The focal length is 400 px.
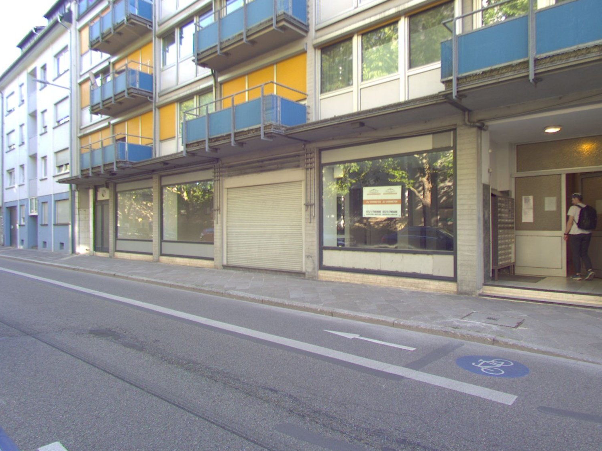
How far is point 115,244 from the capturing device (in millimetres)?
18273

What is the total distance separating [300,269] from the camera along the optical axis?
10.9 m

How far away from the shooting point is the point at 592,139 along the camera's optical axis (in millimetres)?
8679

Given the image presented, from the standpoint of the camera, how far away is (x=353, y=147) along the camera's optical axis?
9.74 metres

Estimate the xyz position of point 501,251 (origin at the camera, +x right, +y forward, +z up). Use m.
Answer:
(4.12, 8.28, -0.52)

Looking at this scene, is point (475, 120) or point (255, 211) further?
point (255, 211)

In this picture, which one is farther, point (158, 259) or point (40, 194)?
point (40, 194)

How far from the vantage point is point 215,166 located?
43.1 ft

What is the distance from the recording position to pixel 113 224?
1835cm

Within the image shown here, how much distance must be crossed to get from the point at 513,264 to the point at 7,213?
35392mm

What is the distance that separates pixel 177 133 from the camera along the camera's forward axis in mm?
14931

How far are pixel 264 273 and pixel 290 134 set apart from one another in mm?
4146

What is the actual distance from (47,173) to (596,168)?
2679 cm

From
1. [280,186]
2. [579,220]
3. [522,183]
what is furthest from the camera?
[280,186]

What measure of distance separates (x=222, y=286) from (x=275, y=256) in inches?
80.8

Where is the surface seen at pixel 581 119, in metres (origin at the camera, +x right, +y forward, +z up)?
(5.33, 7.61, 1.96)

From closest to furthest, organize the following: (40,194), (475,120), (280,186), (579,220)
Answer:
(475,120) < (579,220) < (280,186) < (40,194)

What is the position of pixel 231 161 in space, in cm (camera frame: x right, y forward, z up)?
(-219, 1268, 197)

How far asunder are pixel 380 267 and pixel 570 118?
4.67 m

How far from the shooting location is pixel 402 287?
8.86 m

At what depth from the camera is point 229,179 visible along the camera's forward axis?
12857mm

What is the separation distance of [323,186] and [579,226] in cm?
572

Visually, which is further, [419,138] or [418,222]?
[418,222]
